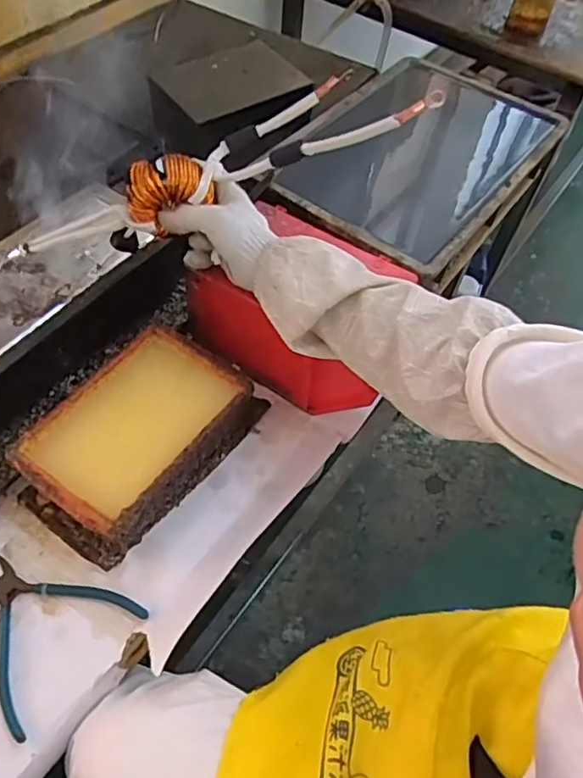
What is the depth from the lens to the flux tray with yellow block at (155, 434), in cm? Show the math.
Edge pixels: (44, 525), (216, 356)
Real size across the view ≈ 23.3 cm
Apparent size = √((216 - 44)² + (525 - 356)²) = 241 px
Focal length ≈ 600 px
Distance from the camera = focal length · real size / apparent size = 600 · 23.3 / 241 = 58.0 cm
